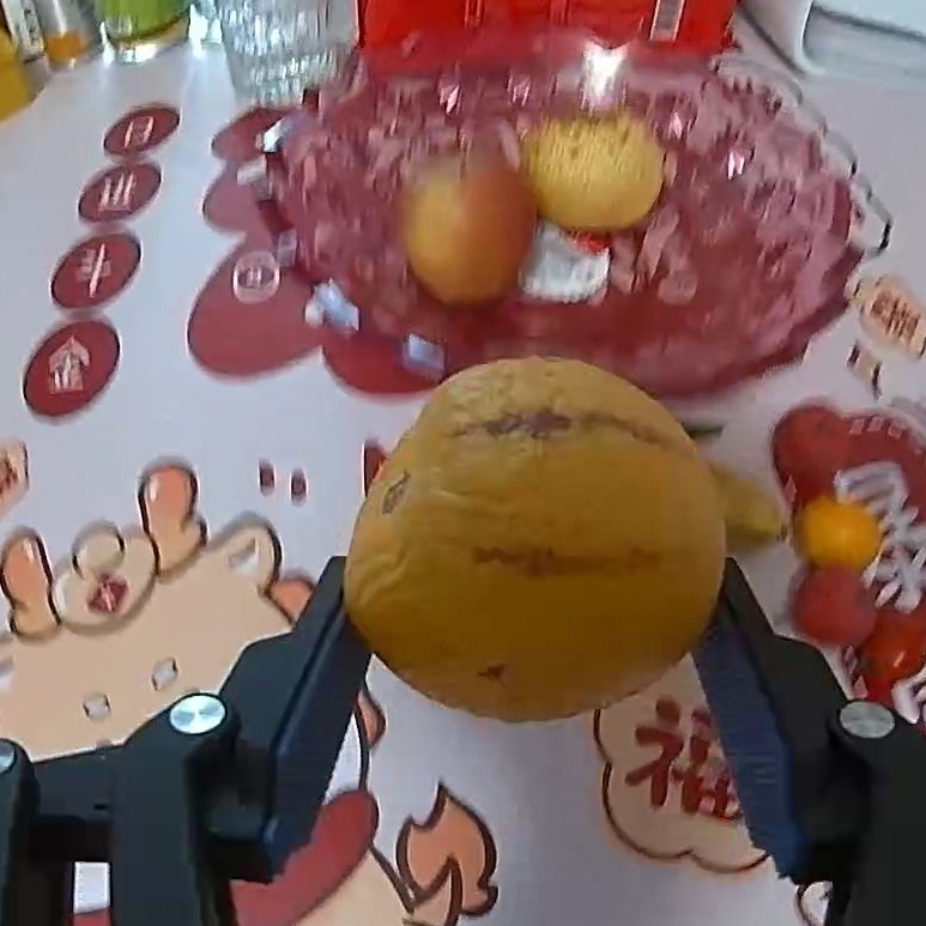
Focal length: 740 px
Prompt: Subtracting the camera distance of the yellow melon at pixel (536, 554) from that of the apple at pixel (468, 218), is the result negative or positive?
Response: Positive.

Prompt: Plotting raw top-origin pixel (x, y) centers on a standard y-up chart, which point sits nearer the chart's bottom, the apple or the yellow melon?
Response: The apple.

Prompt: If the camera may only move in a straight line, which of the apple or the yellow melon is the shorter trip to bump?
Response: The yellow melon.

